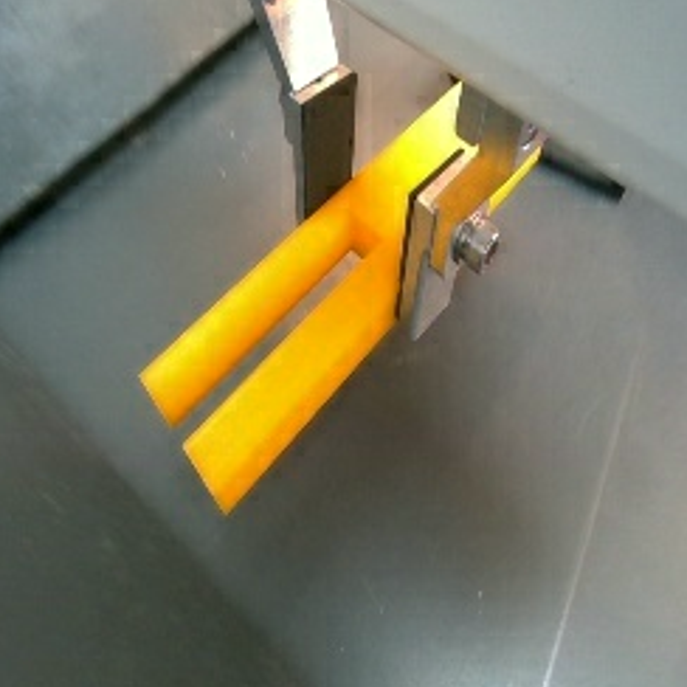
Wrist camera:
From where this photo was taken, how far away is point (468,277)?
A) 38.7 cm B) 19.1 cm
B
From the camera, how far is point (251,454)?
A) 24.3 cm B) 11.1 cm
B
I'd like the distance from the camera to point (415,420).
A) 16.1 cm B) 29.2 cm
A
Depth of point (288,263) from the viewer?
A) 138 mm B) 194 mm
A
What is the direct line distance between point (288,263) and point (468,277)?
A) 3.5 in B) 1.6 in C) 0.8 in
A
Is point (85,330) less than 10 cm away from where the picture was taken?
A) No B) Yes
A
